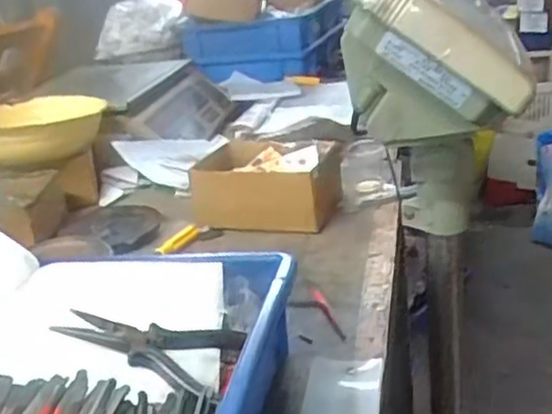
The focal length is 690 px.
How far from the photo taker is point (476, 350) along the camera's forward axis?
4.902ft

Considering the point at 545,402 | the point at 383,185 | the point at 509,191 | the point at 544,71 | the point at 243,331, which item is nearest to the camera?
the point at 243,331

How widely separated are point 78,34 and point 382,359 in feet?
3.66

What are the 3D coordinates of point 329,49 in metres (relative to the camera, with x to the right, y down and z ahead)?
(0.120, -0.351, 1.543)

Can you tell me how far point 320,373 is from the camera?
51.0cm

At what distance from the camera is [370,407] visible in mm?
477

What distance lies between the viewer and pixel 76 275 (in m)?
0.54

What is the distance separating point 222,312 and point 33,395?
0.494 feet

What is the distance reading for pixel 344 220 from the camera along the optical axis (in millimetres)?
767

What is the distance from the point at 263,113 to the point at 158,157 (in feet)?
0.93

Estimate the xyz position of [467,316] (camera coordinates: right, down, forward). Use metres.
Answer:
(0.442, 0.254, 1.593)

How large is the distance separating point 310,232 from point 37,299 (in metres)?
0.32

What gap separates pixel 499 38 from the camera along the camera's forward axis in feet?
2.25

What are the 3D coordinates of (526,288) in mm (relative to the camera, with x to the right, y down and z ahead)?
(634, 206, 1743)

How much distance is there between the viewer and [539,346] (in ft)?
4.99

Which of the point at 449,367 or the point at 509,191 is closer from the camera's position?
the point at 449,367

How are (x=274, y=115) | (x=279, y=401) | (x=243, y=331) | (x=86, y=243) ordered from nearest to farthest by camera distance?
1. (x=279, y=401)
2. (x=243, y=331)
3. (x=86, y=243)
4. (x=274, y=115)

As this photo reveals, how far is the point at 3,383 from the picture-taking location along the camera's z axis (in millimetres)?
431

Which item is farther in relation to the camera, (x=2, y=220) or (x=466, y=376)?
(x=466, y=376)

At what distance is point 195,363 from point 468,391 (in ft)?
3.29

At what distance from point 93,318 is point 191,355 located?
78 mm

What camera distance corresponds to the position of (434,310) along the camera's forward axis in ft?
5.22

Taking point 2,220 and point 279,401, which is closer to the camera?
point 279,401
